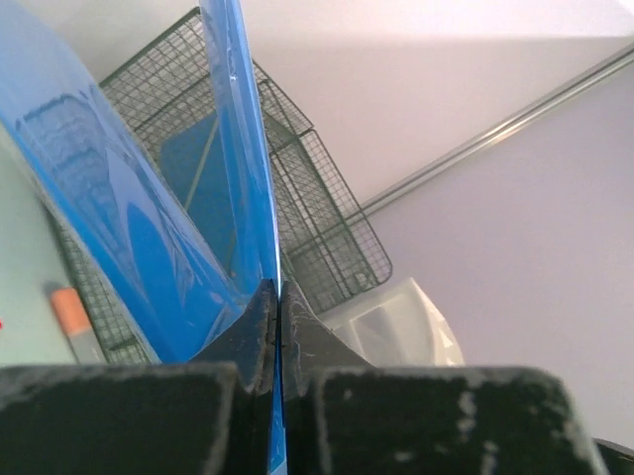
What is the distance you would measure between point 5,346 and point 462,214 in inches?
35.27

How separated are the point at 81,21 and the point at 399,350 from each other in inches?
24.42

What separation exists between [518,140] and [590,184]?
0.18 m

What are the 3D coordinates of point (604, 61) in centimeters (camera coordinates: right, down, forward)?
(61.7, -37.9, 95.7)

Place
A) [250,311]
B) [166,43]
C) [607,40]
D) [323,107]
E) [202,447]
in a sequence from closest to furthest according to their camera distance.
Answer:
[202,447] < [250,311] < [166,43] < [323,107] < [607,40]

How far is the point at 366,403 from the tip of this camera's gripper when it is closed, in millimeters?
118

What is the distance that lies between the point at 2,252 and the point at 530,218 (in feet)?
3.06

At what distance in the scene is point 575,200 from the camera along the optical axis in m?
0.91

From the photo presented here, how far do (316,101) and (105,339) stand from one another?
0.52 meters

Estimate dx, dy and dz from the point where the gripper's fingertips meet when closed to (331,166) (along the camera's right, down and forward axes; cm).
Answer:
(4.1, -16.8, 75.6)

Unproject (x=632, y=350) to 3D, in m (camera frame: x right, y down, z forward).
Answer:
(0.558, 0.202, 0.791)

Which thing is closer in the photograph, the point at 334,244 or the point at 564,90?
the point at 334,244

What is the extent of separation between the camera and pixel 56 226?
0.43 metres

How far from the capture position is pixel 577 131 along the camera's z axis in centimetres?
95.5

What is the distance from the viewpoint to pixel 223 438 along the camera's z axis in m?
0.03

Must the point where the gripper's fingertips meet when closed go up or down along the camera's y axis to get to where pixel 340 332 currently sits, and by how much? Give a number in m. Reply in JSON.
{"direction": "down", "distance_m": 0.141}

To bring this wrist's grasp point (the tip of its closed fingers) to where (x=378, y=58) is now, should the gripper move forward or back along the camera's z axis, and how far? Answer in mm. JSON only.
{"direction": "forward", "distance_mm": 572}

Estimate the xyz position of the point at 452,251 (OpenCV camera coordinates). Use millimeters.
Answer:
(299, 32, 973)

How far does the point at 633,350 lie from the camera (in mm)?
790

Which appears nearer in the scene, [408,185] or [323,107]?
[323,107]

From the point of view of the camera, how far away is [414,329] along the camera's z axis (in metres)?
0.66

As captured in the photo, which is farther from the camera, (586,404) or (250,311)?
(586,404)

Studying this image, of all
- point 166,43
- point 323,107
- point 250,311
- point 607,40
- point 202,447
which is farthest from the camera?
point 607,40

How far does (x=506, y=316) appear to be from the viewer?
2.911 ft

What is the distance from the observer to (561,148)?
955 mm

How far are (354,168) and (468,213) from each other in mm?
280

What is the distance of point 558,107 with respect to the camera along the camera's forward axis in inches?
38.76
